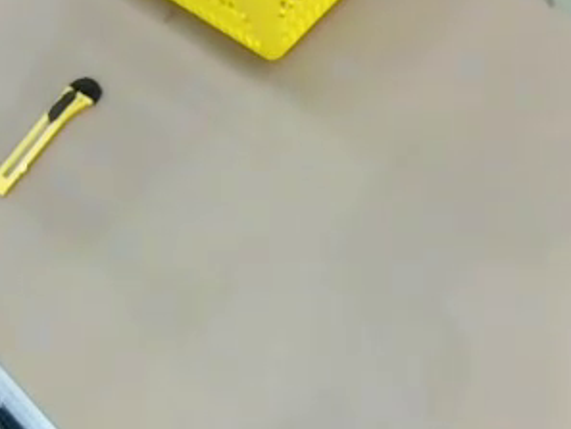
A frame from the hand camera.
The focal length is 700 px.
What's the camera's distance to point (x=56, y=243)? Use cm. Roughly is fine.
61
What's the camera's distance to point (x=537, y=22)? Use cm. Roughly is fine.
63
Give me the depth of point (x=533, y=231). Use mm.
561
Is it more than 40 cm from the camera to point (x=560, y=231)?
yes
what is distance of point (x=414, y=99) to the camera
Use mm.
620
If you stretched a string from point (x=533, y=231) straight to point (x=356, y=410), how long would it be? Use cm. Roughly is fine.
21
